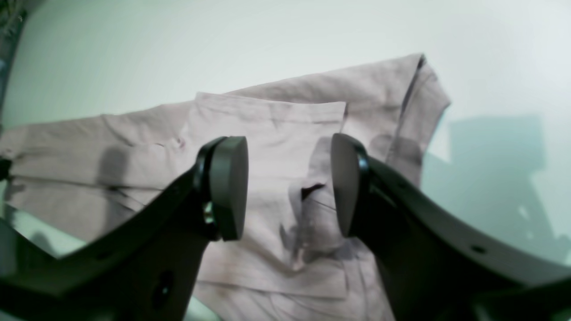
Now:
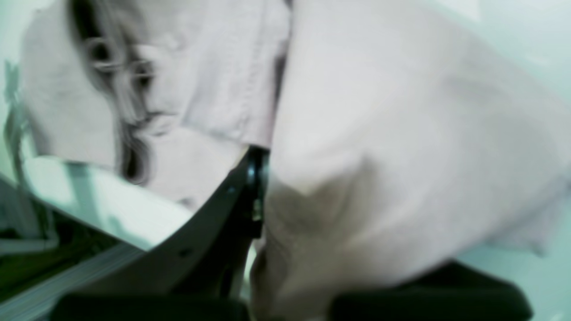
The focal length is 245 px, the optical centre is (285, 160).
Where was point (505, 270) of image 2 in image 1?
out of view
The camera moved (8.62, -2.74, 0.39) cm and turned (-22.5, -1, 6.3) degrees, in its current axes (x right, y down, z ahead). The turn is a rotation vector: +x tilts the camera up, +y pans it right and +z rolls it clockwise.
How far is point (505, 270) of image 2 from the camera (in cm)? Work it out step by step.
In image 1: out of view, so can't triangulate
Depth by eye ≈ 12.6 cm
